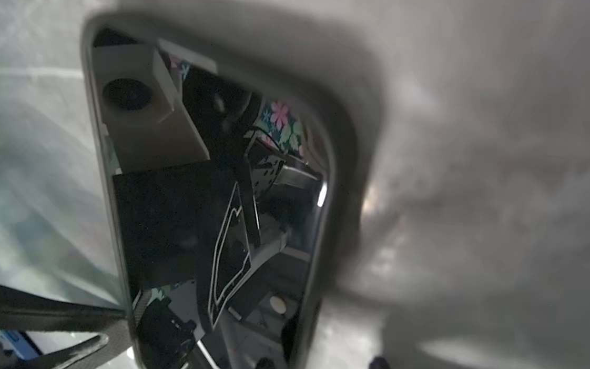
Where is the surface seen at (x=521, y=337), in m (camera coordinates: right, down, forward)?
(0.047, 0.030, 0.071)

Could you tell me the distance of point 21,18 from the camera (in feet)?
0.368

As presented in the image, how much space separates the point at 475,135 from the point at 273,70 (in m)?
0.041

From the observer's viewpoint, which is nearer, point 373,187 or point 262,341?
point 373,187

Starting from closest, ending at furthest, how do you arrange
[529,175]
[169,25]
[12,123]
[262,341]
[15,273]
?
[529,175], [169,25], [262,341], [12,123], [15,273]

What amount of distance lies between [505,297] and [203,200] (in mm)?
74

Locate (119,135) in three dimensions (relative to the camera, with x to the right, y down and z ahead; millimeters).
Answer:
(-48, -13, 100)

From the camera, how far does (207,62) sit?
7.8 centimetres

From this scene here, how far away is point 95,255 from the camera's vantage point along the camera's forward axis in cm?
15.8

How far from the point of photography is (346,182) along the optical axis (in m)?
0.077

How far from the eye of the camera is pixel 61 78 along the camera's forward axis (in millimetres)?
115

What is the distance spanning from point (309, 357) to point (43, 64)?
0.121m

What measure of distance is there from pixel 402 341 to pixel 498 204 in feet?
0.144

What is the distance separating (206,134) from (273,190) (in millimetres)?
21

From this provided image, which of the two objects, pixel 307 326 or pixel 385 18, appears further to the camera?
pixel 307 326

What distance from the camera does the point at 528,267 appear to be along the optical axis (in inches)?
2.54

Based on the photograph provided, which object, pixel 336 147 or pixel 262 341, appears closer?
pixel 336 147

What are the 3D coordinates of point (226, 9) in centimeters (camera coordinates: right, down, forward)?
(-1.4, -3.4, 7.4)

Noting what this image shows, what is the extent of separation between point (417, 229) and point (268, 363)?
0.152 ft

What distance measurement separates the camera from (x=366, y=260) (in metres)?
0.083

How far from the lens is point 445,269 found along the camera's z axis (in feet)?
0.242

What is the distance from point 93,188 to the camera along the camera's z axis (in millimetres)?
134

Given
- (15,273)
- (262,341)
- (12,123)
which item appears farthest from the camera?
(15,273)
